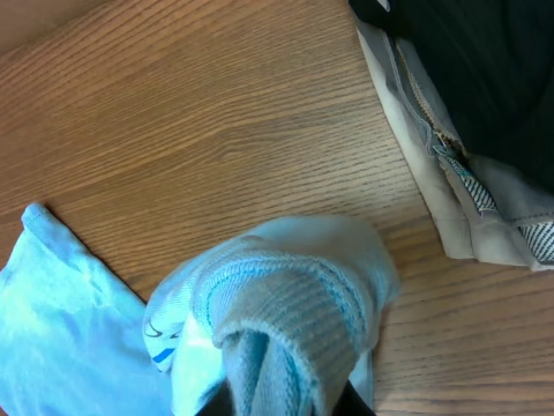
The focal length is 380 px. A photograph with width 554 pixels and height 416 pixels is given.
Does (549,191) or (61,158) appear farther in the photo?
(61,158)

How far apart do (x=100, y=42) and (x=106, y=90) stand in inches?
1.85

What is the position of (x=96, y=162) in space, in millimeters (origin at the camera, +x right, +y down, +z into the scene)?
(-170, -43, 356)

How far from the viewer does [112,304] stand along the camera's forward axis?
35.1 cm

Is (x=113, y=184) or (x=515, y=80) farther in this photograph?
(x=113, y=184)

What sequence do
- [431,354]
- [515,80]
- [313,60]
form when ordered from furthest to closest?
[313,60]
[431,354]
[515,80]

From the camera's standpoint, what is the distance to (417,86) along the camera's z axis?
0.189 meters

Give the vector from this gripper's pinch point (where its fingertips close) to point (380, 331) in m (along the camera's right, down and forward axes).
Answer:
(0.073, 0.055, 0.176)

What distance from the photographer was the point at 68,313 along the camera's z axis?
0.369m

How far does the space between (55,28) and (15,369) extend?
351 mm

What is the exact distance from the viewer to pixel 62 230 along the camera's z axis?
0.365 m

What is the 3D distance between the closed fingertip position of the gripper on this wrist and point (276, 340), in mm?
18

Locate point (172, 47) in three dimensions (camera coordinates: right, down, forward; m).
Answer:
(-0.091, -0.139, 0.326)

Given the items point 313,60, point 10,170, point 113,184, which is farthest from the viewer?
point 10,170

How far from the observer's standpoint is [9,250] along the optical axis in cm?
39.6

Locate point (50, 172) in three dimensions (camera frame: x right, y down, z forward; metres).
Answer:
(-0.225, -0.035, 0.375)

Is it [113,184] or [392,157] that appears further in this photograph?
[113,184]

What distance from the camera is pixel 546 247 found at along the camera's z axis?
0.161 metres

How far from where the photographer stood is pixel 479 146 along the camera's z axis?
155 mm

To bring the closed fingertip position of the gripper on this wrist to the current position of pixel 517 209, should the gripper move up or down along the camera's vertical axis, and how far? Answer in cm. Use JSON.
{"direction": "up", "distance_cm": 3.4}

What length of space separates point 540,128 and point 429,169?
102 mm

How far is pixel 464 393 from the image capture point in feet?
0.828

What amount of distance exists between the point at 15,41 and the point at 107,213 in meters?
0.206

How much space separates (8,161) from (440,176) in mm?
417

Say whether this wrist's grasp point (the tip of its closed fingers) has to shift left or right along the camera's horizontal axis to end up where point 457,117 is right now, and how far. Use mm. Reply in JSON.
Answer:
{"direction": "right", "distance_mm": 76}

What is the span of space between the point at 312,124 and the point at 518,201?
16.2cm

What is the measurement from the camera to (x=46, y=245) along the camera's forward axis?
367 millimetres
